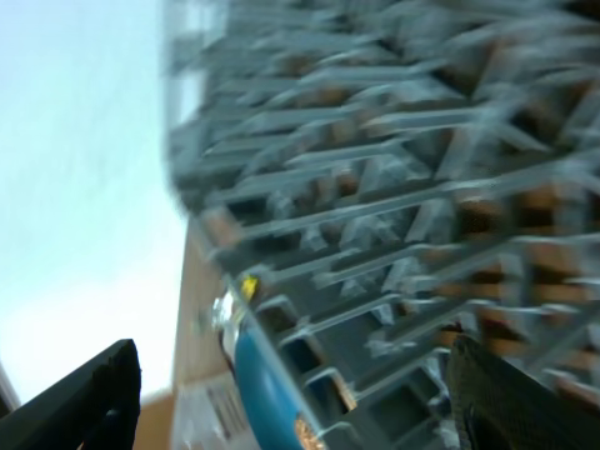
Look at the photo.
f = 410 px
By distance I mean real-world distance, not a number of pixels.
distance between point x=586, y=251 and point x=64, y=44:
51.9 centimeters
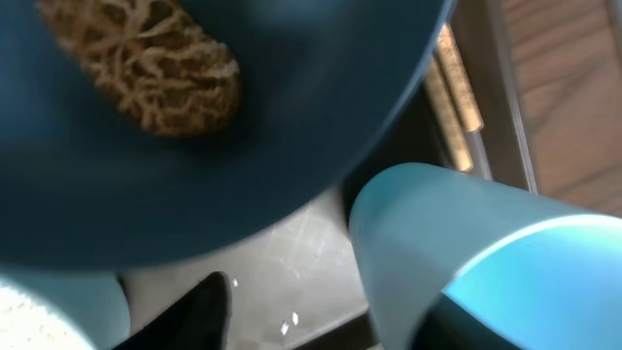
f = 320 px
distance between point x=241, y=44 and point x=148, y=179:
6.2 centimeters
